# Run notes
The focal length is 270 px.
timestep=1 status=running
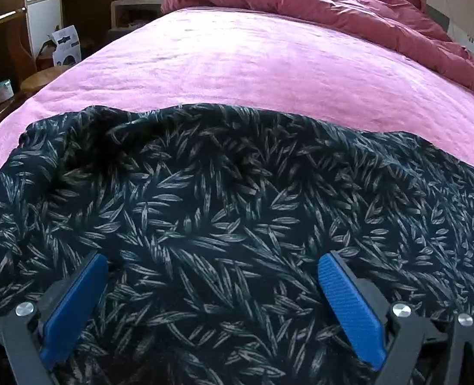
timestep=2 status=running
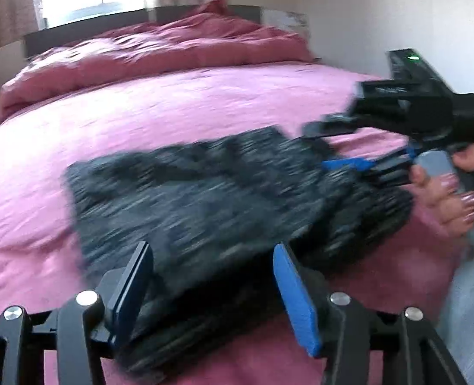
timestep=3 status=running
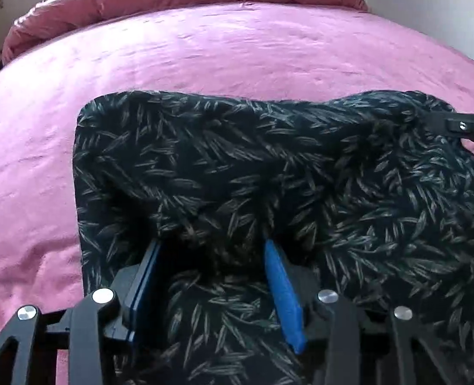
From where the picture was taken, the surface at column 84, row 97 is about 0.248 metres away.
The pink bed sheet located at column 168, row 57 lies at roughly 0.323 metres from the camera.
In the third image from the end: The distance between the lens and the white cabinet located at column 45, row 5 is 0.803 metres.
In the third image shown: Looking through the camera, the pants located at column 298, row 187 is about 0.113 metres away.
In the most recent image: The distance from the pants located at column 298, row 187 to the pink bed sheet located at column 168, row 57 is 0.303 metres.
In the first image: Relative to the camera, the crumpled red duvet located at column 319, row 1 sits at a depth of 0.738 metres.
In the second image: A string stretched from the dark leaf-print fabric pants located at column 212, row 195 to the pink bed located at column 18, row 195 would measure 0.298 metres.
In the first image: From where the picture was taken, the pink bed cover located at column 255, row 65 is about 0.264 metres away.
